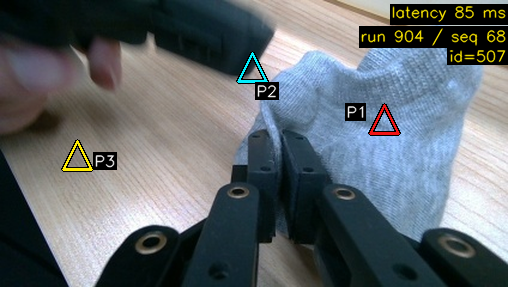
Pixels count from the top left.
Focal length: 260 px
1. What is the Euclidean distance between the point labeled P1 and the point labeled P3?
6.0 inches
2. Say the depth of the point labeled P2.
4.0 inches
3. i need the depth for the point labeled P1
3.6 inches
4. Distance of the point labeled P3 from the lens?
5.5 inches
